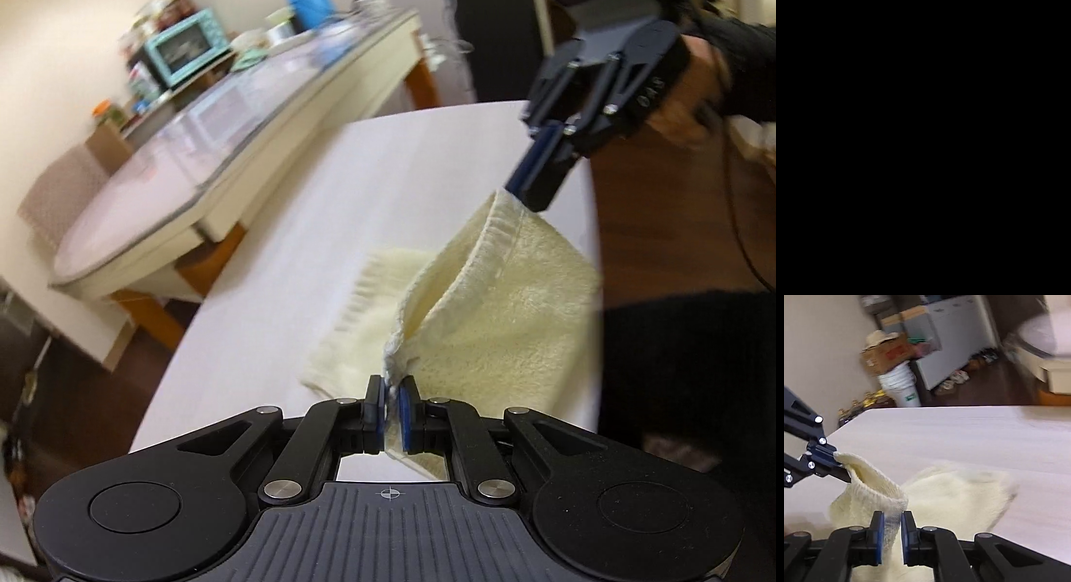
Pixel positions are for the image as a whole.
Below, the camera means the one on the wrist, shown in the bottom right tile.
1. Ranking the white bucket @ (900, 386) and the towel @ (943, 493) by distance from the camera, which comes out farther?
the white bucket
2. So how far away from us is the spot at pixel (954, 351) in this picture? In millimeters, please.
around 2652 mm
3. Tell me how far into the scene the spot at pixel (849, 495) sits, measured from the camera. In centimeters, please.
around 21.0 cm
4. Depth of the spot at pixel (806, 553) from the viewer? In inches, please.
around 3.0 in
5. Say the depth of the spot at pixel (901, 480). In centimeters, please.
around 34.7 cm
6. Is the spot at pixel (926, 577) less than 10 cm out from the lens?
no
